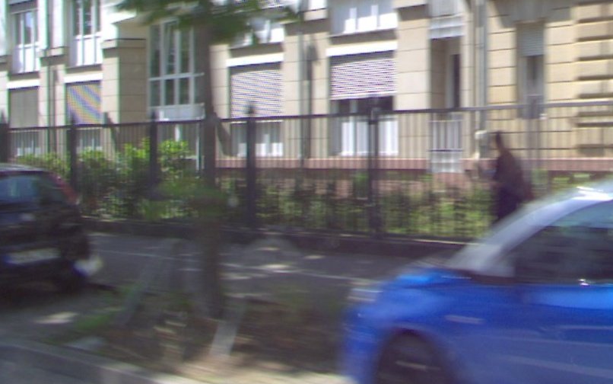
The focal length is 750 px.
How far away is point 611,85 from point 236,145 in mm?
11270

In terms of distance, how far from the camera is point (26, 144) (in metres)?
17.4

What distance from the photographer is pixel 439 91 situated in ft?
56.5

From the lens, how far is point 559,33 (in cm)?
1458

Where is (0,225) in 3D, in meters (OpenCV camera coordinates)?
(-3.02, 0.30, 8.46)

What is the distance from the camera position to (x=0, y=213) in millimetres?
8430

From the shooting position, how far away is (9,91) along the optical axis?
30.2 m

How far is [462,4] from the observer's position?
54.0ft

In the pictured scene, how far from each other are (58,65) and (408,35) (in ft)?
49.3

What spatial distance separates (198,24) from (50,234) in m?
3.41

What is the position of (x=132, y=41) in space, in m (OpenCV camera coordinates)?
(-5.31, -4.59, 25.03)

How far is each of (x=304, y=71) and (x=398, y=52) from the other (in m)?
2.97

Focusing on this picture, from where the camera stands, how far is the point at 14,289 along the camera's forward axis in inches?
380

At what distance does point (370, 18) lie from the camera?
721 inches

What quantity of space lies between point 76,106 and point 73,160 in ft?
39.3

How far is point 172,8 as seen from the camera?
6326 millimetres

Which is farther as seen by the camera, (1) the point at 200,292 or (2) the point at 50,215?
(2) the point at 50,215

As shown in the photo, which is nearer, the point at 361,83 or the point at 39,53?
the point at 361,83

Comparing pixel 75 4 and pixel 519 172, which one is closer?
pixel 519 172

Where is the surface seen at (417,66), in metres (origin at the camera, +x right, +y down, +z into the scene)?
(2.57, -2.80, 17.15)

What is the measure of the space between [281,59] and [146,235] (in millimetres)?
7846

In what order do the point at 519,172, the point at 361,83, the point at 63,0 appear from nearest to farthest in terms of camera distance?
the point at 519,172 < the point at 361,83 < the point at 63,0

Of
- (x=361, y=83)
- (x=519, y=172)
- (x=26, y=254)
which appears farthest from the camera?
(x=361, y=83)
